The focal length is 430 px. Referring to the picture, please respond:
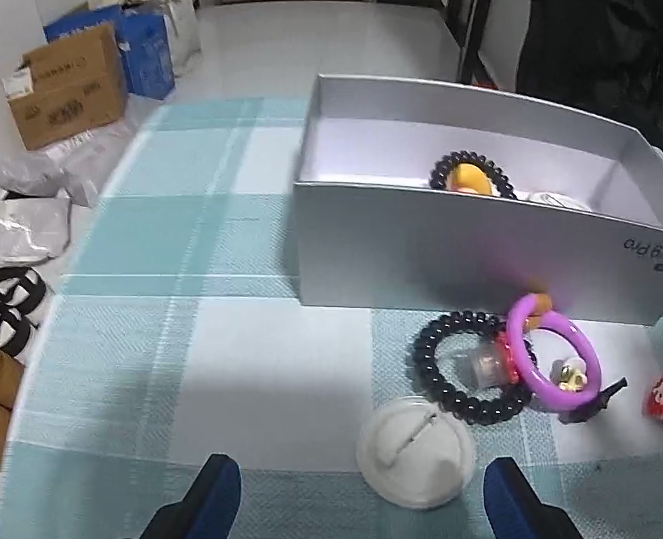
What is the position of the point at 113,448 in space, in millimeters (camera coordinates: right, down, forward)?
(-83, 62, 136)

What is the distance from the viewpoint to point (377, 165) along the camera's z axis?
0.235 m

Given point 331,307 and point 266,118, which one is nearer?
point 331,307

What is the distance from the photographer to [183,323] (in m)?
0.174

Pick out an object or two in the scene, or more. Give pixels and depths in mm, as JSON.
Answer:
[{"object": "tablecloth", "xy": [235, 329], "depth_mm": 173}, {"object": "silver box", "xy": [501, 245], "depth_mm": 149}, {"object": "cardboard carton", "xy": [70, 87], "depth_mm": 794}, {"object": "white round case", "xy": [417, 459], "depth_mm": 135}]

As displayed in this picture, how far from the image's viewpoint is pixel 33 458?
129 millimetres

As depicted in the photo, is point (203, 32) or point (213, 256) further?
point (203, 32)

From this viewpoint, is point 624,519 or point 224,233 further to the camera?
point 224,233

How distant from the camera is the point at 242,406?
150 mm

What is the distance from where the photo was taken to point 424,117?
0.213 meters

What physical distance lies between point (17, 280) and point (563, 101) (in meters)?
0.913

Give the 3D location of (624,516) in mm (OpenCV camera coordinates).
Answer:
(112, 88, 116)

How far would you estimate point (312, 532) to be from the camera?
119mm

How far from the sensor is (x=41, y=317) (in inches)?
25.99

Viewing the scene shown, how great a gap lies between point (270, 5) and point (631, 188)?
2.364 metres

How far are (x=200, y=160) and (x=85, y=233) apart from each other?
8.2cm

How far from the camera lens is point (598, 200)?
0.232 meters

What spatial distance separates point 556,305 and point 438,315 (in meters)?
0.054
